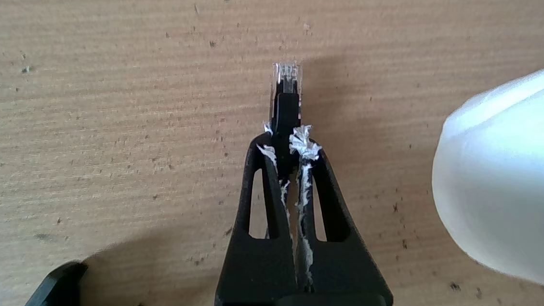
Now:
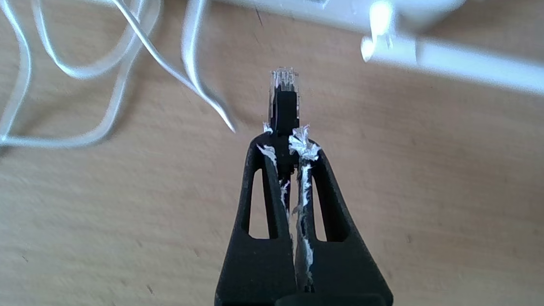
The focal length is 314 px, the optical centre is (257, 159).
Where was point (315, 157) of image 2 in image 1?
on the gripper
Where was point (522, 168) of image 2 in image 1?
out of view
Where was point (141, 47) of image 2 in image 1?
out of view
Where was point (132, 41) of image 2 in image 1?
out of view
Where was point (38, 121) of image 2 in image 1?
out of view
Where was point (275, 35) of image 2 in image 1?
out of view
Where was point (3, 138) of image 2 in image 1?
out of view
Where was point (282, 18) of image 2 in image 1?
out of view
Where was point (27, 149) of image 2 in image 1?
out of view
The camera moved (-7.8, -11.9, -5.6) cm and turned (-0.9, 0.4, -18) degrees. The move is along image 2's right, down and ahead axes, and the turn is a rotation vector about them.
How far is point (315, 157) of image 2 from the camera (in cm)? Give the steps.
In image 1: it moves with the camera, so can't triangulate
Estimated depth ~ 11.0 cm
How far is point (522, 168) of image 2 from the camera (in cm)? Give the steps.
In image 1: out of view, so can't triangulate
Estimated depth ~ 18.9 cm
